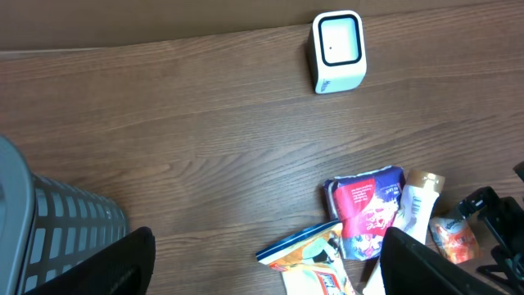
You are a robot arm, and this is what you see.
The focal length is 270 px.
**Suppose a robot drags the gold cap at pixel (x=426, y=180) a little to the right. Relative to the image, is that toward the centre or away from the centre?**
away from the centre

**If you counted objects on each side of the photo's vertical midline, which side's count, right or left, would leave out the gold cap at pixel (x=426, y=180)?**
left

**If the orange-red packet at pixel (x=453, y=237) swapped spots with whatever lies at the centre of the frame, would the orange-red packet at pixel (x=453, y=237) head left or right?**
left

